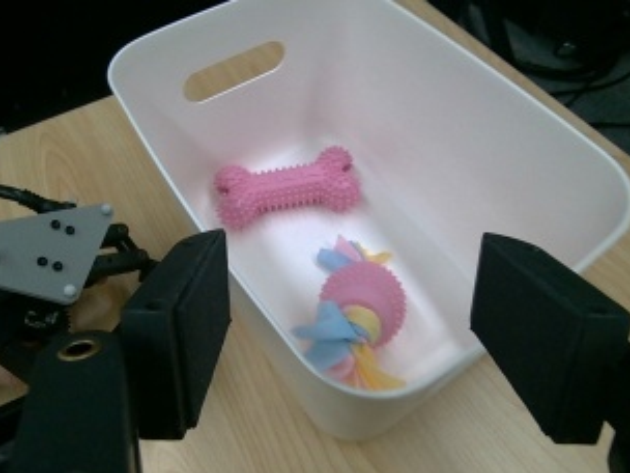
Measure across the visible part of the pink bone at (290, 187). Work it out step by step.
True span ~ 11.2 cm
Edge pixels: (214, 202), (355, 176)
Span in the image = sqrt((355 - 214)**2 + (202 - 176)**2) = 143 px
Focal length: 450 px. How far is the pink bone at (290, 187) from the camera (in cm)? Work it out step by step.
Distance = focal length * true span / span in the image = 450 * 11.2 / 143 = 35.2 cm
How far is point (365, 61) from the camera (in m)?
0.331
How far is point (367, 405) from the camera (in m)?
0.169
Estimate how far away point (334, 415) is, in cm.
21.5
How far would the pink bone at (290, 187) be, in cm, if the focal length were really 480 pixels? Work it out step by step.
Distance = focal length * true span / span in the image = 480 * 11.2 / 143 = 37.6 cm
